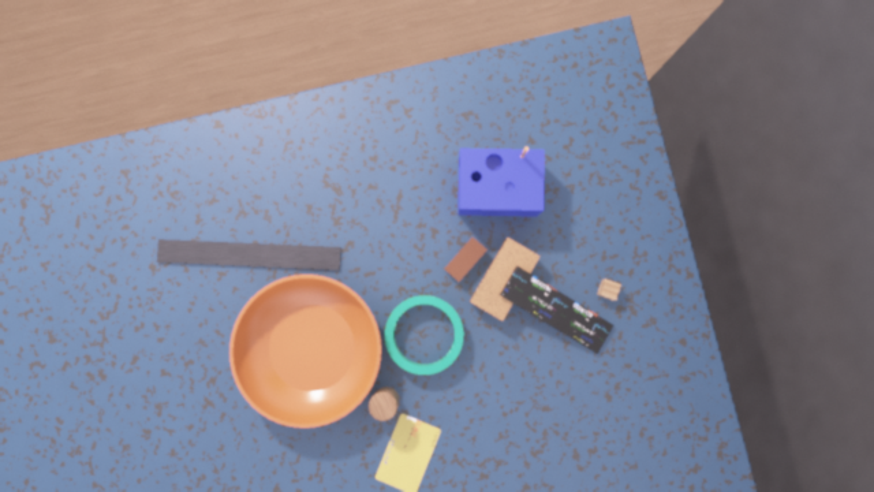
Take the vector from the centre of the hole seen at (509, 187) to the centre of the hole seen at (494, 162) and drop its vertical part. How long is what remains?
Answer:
about 3.5 centimeters
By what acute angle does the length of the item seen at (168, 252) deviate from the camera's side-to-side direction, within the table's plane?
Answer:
about 3 deg
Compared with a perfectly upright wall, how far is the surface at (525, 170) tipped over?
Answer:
about 90 deg
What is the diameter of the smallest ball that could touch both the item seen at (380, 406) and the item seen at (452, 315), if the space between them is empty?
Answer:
about 3.1 centimeters
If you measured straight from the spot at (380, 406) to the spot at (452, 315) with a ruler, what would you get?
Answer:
about 13.9 centimeters
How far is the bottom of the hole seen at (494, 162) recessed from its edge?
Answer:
about 1.6 centimeters
